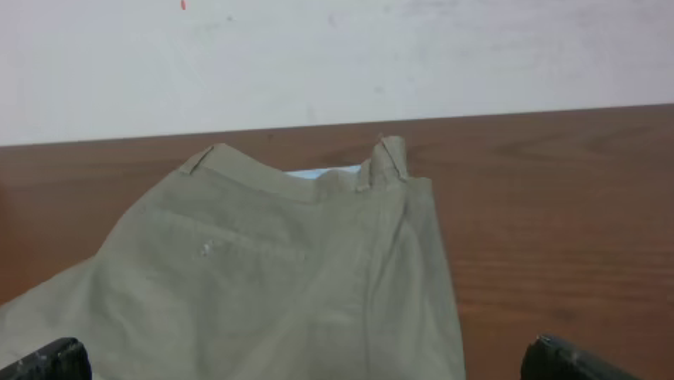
How far off is point (561, 119) from whoever took this picture? I need it in inches.
22.9 inches.

How far from point (561, 119) is point (398, 169)? I need it in inches.
12.6 inches.

How far is point (10, 250) from me, looking through this camera? I need it in inches.
16.5 inches.

Tell me which of point (329, 133) and point (354, 189) sits nearer to the lens.
Point (354, 189).

